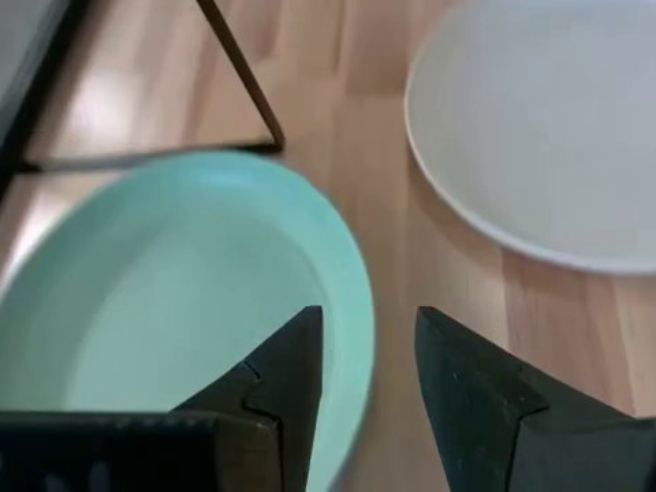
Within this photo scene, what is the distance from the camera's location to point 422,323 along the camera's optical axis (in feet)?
0.321

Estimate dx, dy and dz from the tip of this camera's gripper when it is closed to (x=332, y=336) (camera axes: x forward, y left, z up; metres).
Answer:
(0.098, 0.010, -0.023)

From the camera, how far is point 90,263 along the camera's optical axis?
24.6 centimetres

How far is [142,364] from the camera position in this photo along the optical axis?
229mm

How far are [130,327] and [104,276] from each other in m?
0.034

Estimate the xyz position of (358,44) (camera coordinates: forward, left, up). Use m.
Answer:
(0.289, -0.020, 0.132)

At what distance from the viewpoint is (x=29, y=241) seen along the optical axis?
0.287 meters

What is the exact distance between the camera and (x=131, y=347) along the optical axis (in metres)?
0.235

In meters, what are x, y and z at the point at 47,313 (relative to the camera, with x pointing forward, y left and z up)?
(0.235, 0.149, -0.036)

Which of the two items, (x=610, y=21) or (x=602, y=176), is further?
(x=610, y=21)

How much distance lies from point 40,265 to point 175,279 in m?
0.069

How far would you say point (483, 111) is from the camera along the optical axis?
240 mm

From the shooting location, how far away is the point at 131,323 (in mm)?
241

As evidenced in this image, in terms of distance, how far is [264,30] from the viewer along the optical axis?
1.047 ft

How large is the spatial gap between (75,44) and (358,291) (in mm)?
347

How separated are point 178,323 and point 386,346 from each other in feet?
0.362

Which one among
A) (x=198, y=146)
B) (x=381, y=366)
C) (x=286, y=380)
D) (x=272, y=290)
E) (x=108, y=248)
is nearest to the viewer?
(x=286, y=380)

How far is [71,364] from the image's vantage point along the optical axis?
238 millimetres

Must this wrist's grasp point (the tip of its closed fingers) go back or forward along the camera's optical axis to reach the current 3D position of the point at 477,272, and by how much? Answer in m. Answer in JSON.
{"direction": "forward", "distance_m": 0.096}

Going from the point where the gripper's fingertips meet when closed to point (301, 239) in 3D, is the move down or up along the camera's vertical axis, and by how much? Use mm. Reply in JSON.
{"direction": "up", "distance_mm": 23}

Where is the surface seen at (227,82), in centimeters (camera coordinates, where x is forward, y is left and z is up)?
(30.5, 6.9, 11.2)

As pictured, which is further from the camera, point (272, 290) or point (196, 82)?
point (196, 82)

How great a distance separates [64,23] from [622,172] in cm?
42.4

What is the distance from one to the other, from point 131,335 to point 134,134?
0.145m

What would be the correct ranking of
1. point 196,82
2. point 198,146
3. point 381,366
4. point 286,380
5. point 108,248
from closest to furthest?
point 286,380, point 381,366, point 108,248, point 198,146, point 196,82

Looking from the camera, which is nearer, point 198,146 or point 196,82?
point 198,146

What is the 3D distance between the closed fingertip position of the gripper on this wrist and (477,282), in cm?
11.0
